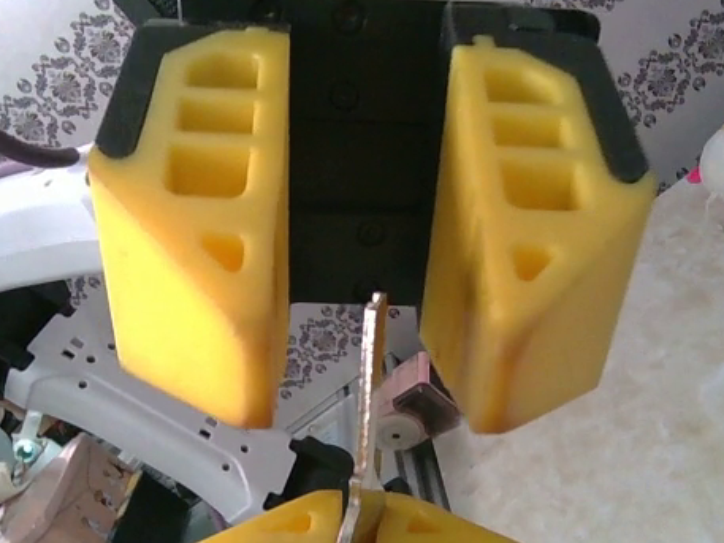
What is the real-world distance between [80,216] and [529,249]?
24.9cm

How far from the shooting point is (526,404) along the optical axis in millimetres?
75

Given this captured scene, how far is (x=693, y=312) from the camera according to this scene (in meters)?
0.509

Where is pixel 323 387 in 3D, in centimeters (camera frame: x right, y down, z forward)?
(-4.9, 14.9, 79.9)

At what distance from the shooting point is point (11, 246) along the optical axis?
305mm

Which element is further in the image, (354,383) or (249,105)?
(354,383)

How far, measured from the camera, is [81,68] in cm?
62.6

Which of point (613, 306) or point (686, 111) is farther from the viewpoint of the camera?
point (686, 111)

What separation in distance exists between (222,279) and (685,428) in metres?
0.452

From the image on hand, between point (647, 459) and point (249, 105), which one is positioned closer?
point (249, 105)

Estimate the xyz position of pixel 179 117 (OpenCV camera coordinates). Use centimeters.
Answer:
(-2.6, -2.2, 8.9)

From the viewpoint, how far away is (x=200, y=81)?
9.9 cm

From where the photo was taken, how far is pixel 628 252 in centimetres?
8.3

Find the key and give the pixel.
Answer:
(371, 382)

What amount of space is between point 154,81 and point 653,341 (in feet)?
1.664

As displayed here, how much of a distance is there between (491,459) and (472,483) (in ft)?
0.086

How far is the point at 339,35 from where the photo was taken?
0.123 meters

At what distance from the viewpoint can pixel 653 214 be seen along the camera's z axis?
0.638 metres
